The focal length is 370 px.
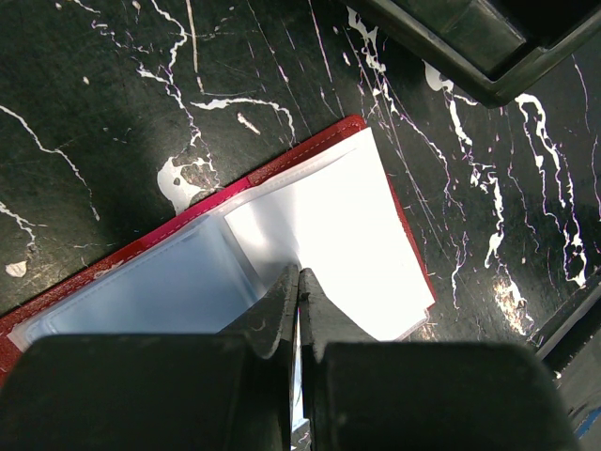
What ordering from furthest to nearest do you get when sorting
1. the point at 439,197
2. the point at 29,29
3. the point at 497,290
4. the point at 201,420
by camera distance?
the point at 497,290
the point at 439,197
the point at 29,29
the point at 201,420

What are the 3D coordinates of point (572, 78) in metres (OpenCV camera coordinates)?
(0.162, -0.090, 0.217)

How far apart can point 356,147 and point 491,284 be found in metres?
0.12

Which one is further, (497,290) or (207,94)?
(497,290)

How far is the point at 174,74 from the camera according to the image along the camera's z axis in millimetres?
127

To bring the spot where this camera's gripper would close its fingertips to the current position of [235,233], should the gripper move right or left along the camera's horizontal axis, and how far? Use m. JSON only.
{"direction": "left", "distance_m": 0.023}

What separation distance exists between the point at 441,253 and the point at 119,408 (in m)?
0.18

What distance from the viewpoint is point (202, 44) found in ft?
0.42

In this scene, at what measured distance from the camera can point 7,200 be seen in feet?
0.37

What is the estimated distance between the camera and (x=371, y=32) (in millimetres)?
157

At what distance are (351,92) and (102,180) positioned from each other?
0.10m

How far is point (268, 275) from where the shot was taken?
0.473 ft

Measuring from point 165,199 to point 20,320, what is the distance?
2.34 inches

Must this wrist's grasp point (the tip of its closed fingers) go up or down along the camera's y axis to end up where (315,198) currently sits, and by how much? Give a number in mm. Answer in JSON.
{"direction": "up", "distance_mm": 31}

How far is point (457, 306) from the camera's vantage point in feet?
0.66

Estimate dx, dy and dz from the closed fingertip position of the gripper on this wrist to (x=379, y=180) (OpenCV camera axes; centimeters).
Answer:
(3.4, -3.9, 0.2)

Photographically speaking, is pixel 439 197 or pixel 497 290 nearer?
pixel 439 197

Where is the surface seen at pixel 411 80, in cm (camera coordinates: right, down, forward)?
(5.1, -6.9, 16.9)

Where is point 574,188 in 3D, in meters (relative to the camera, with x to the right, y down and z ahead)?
(0.175, -0.026, 0.232)

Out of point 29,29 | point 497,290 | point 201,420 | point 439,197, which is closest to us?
point 201,420

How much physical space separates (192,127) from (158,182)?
2.3cm

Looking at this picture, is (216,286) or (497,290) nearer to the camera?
(216,286)

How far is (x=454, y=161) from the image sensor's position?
18.7 cm

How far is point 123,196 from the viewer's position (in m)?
0.12

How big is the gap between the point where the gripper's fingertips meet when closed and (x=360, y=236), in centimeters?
3.1

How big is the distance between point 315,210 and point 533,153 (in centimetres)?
15.1

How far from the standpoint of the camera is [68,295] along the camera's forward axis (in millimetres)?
120
